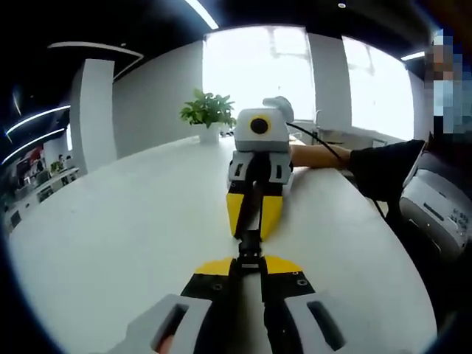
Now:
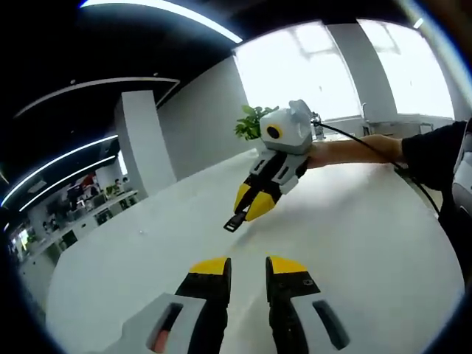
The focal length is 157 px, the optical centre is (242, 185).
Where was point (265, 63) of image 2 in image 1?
[232, 53]
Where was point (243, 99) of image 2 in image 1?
[199, 84]
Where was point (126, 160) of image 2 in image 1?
[73, 135]
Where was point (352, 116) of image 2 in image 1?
[304, 120]
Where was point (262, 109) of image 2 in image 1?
[212, 96]
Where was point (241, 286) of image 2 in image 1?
[150, 278]
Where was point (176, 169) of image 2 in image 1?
[120, 149]
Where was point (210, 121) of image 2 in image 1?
[161, 102]
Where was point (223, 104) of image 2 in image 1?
[178, 87]
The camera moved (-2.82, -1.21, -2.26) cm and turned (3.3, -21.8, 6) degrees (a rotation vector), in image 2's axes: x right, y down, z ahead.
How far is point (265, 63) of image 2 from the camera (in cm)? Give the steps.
Match in image 1: (232, 53)
Lens distortion: too large to triangulate
Depth by eye ≈ 194.5 cm
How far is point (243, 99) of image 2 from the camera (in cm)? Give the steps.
Match in image 1: (199, 84)
Lens distortion: too large to triangulate
Depth by eye ≈ 235.1 cm
